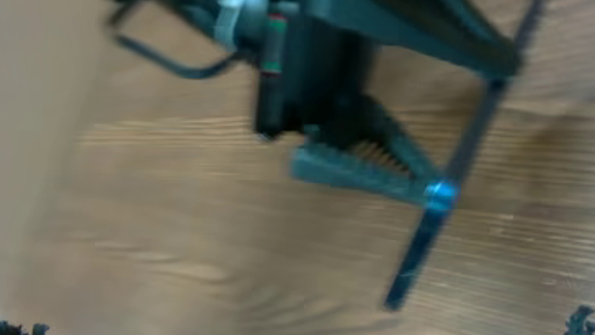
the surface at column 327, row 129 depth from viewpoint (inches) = 11
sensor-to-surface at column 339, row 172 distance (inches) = 10
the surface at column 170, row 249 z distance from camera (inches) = 23
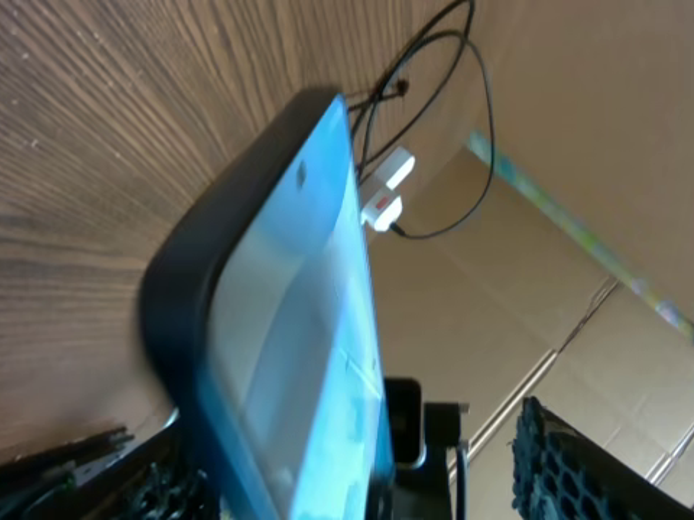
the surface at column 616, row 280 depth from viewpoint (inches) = 39
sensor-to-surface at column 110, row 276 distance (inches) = 12
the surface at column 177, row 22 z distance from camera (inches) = 8
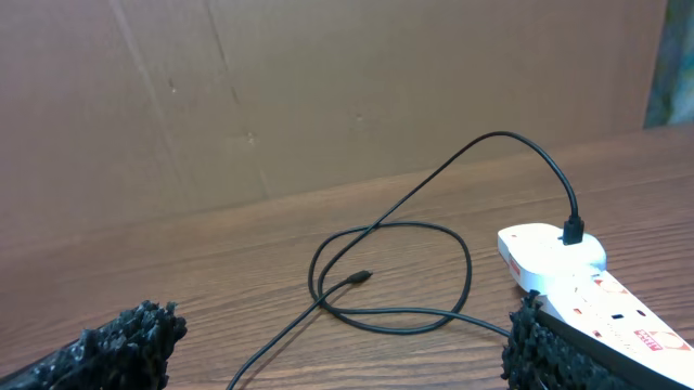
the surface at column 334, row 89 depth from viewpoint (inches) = 22
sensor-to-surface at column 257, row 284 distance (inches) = 17
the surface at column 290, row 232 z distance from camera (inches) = 21
